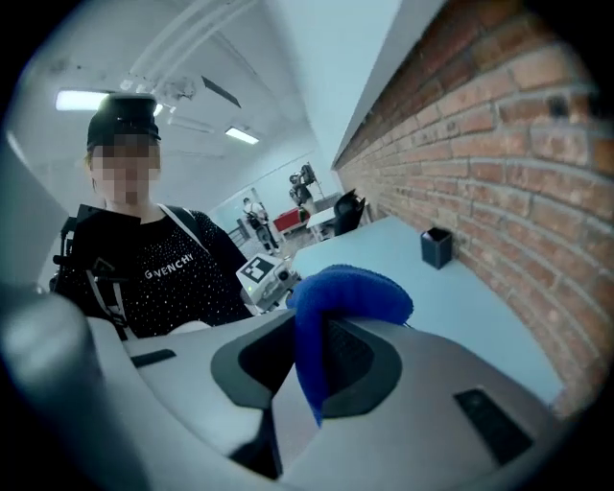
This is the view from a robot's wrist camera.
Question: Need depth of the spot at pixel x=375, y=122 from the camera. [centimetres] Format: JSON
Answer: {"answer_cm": 63.2}

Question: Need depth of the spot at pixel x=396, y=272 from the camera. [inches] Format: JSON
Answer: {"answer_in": 21.3}

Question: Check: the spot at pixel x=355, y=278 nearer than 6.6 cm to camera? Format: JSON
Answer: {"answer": false}

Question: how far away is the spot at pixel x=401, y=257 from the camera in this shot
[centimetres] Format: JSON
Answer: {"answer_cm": 60.3}

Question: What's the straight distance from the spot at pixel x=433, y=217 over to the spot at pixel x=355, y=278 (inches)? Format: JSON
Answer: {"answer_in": 26.5}

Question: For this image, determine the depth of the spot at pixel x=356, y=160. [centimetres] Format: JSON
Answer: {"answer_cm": 139.4}

